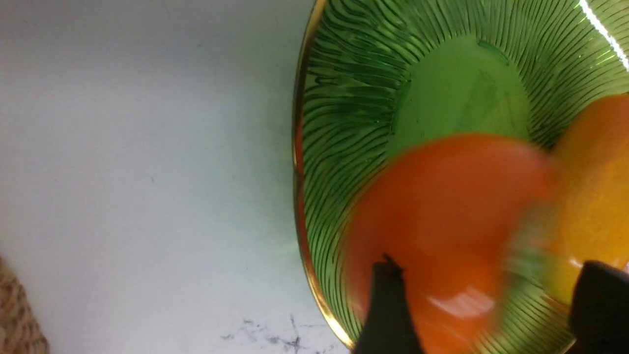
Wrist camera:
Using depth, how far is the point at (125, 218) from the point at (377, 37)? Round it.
~5 inches
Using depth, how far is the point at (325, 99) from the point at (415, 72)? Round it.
~2 inches
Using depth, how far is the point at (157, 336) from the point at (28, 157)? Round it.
~3 inches
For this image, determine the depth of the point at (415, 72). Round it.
~9 inches
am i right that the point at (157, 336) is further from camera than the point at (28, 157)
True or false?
true
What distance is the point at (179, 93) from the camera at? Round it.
~7 inches
